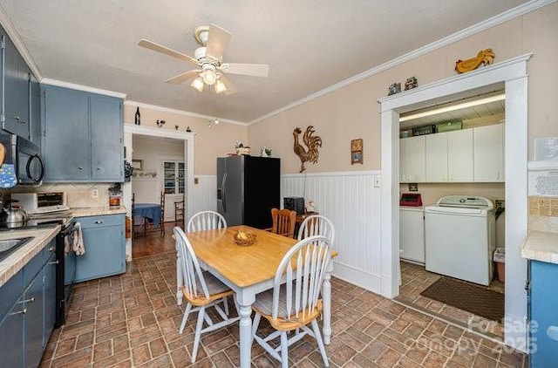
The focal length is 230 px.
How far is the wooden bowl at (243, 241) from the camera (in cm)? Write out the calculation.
Endpoints: (234, 239), (255, 239)
Actual span ~ 18.5 cm
Span in pixels = 255 - 234 = 21 px
Depth = focal length * actual span / span in pixels = 230 * 18.5 / 21 = 202.6 cm
